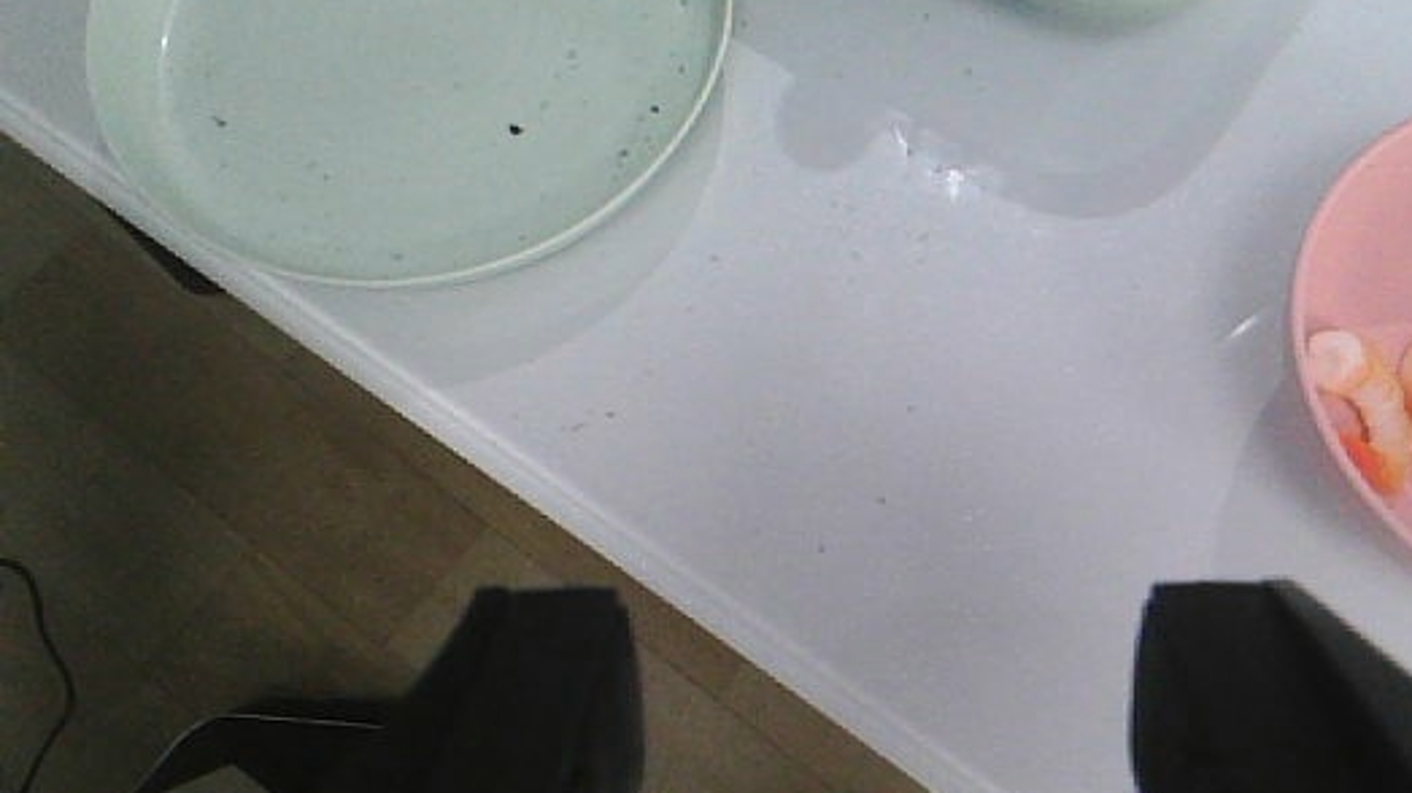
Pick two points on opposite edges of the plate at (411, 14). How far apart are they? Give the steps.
Actual size: about 18.5 cm
Opposite edges: (90, 18), (727, 18)
Size in pixels = 727 - 90 = 637 px
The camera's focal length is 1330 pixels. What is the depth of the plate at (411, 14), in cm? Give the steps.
Distance from the camera = focal length * actual size / size in pixels = 1330 * 18.5 / 637 = 38.6 cm
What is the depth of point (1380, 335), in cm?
36.2
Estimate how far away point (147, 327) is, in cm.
124.9
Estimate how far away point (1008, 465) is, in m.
0.362
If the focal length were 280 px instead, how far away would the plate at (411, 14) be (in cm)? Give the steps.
Distance from the camera = focal length * actual size / size in pixels = 280 * 18.5 / 637 = 8.1 cm
